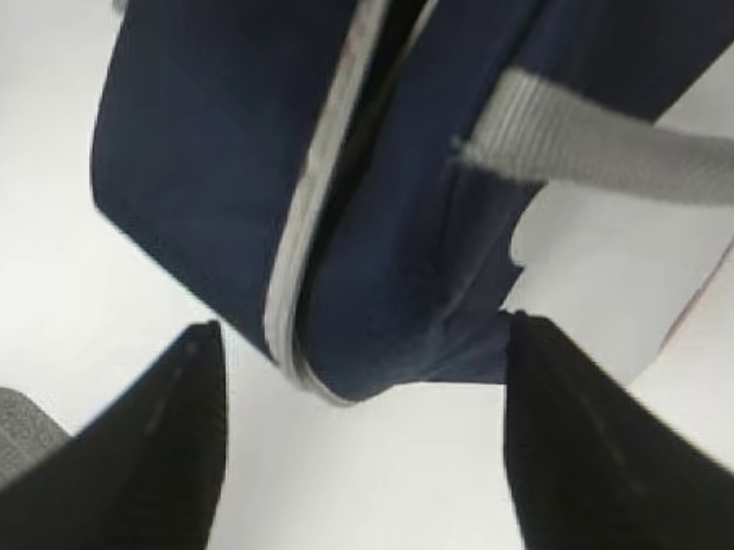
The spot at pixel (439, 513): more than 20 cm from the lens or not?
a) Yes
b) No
a
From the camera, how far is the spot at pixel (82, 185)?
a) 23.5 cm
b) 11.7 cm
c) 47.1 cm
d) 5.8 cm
c
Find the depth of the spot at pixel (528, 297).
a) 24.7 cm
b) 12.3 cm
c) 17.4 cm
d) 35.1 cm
d
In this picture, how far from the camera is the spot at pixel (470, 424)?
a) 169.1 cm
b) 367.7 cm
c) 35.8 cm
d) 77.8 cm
c
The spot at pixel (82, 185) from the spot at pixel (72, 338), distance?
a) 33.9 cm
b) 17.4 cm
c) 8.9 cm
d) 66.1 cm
c
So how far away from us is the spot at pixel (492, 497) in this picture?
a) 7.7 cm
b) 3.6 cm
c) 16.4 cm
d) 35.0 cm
d
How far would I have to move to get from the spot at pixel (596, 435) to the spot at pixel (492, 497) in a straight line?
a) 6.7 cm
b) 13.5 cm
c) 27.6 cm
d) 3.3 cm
c
